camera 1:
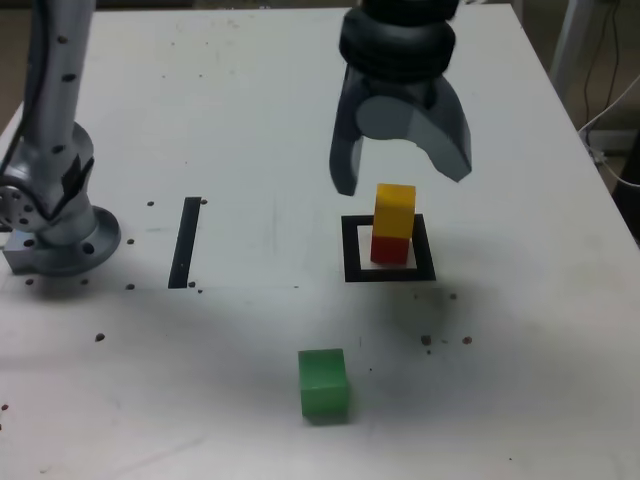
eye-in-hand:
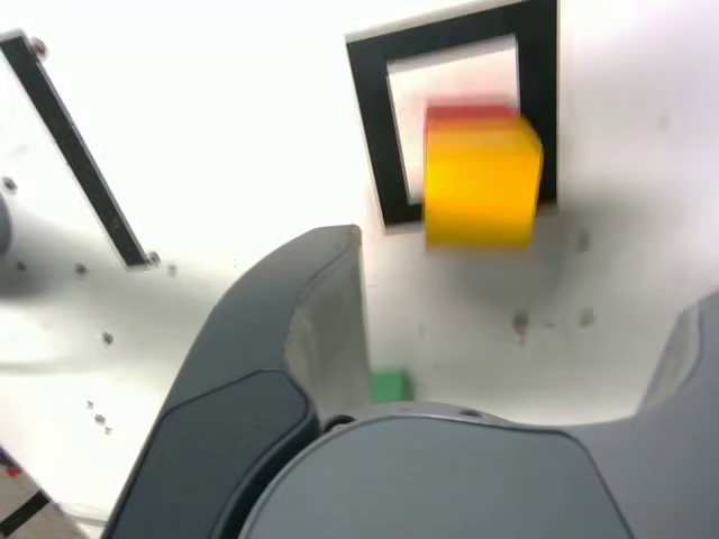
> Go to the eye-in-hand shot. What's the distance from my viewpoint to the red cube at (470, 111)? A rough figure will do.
21 centimeters.
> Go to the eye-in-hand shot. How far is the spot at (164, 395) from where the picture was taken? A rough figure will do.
38 centimeters.
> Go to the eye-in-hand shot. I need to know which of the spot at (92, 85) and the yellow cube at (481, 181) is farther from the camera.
The spot at (92, 85).
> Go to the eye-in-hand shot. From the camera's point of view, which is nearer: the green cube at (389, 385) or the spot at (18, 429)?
The green cube at (389, 385).
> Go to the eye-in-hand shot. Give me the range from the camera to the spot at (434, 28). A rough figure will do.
21 centimeters.
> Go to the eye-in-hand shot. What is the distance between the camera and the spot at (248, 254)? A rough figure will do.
29 centimeters.
